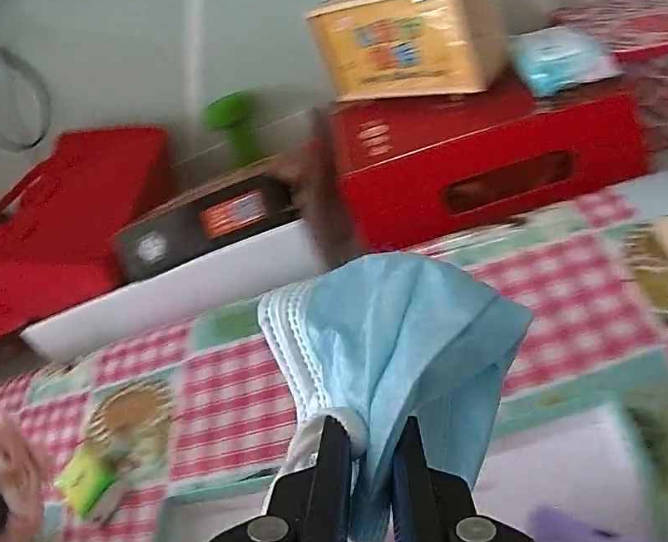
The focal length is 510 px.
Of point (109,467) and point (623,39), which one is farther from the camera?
The farther one is point (623,39).
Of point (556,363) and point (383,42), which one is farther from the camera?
The farther one is point (383,42).
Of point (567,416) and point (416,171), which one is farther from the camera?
The farther one is point (416,171).
